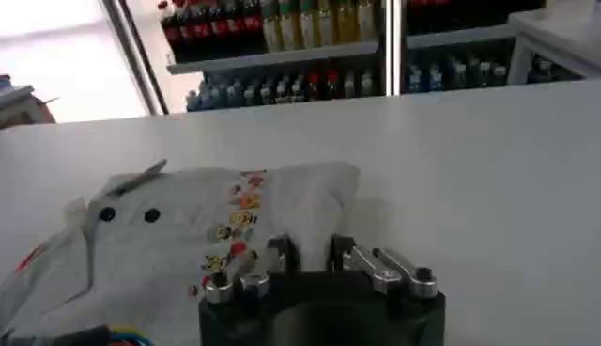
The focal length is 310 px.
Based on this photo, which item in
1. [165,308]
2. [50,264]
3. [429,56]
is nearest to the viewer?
[165,308]

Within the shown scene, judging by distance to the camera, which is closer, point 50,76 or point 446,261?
point 446,261

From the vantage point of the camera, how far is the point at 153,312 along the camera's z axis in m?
0.214

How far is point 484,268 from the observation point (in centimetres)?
21.8

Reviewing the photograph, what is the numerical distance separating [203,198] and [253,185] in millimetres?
49

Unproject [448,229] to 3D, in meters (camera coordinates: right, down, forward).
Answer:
(0.118, 0.041, 0.252)

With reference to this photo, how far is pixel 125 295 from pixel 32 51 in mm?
2786

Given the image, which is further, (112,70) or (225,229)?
(112,70)

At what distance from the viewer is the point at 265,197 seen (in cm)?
28.1

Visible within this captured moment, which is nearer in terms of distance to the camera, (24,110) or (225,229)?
(225,229)

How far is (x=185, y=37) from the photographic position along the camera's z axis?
49.68 inches

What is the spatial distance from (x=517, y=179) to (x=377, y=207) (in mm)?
137

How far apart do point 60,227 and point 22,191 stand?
14.9cm

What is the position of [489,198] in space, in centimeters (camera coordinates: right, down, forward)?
(16.6, 1.8, 27.5)

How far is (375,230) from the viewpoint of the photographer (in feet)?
0.861

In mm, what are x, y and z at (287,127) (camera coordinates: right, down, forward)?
(-24, -76, 458)

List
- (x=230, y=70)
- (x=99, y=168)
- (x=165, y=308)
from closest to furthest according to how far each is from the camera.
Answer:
(x=165, y=308) < (x=99, y=168) < (x=230, y=70)

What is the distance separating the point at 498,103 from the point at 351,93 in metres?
0.857

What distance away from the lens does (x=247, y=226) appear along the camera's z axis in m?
0.260

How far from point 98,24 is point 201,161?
2.159 m

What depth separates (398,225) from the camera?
0.264 metres

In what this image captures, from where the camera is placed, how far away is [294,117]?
0.485m

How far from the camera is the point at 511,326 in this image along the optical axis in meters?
0.183
